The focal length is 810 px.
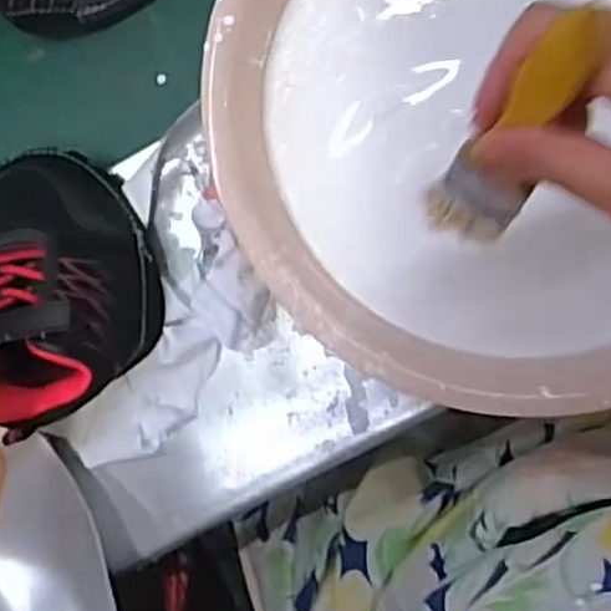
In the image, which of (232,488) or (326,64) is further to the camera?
(232,488)

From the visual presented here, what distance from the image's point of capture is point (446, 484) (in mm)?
503

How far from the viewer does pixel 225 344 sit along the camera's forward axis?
51.8 cm

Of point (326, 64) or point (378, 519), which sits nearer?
point (326, 64)

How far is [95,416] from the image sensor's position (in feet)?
1.796

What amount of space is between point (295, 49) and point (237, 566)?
36.5 centimetres

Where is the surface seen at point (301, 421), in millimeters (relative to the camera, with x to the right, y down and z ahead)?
(-2, 71, 523)

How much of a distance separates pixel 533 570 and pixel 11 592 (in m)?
0.382

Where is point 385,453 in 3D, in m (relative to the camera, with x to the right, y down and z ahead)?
(0.053, 0.095, 0.548)

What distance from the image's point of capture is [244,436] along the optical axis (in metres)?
0.532

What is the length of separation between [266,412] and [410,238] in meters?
0.162

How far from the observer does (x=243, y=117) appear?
423mm

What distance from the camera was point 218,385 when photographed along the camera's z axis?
1.763ft

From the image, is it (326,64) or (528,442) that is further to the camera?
(528,442)

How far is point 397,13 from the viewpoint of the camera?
0.426 metres

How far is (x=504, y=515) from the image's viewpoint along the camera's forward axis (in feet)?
1.422

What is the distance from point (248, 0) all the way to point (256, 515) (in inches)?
14.29

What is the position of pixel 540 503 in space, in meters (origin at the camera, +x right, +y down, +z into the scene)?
(0.119, 0.098, 0.419)

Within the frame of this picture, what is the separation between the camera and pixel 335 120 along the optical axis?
0.441 m

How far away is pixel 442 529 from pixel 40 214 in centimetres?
30.8

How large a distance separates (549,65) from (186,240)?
1.079 ft
